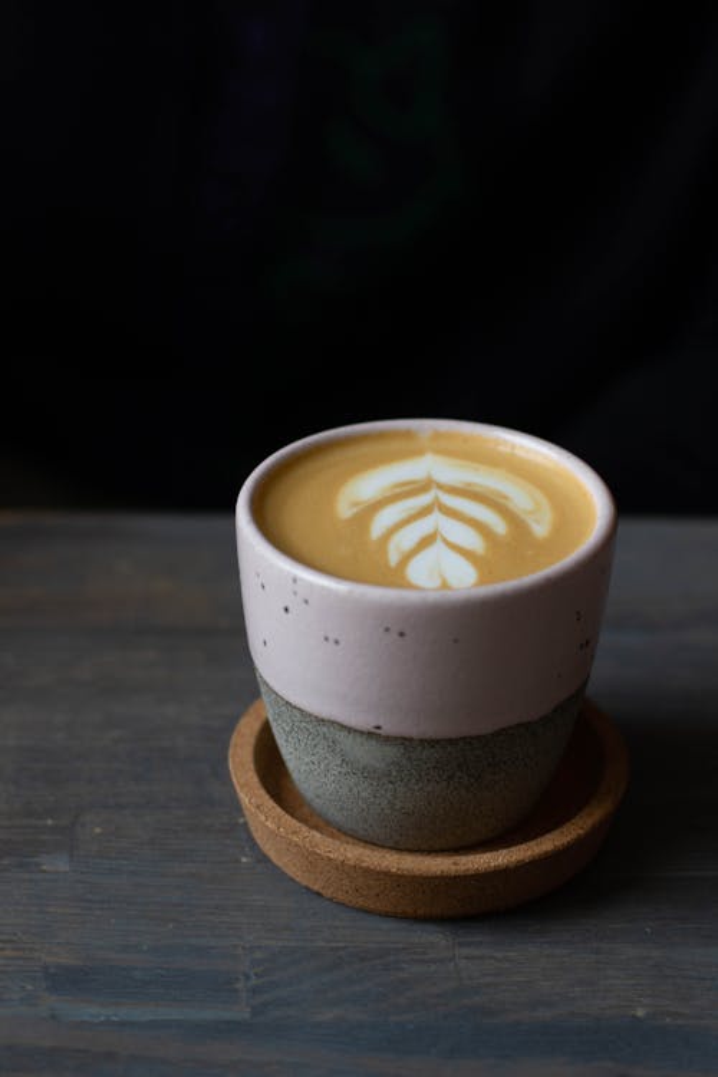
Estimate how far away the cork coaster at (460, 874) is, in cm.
46.1
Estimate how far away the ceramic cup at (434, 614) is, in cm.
44.1
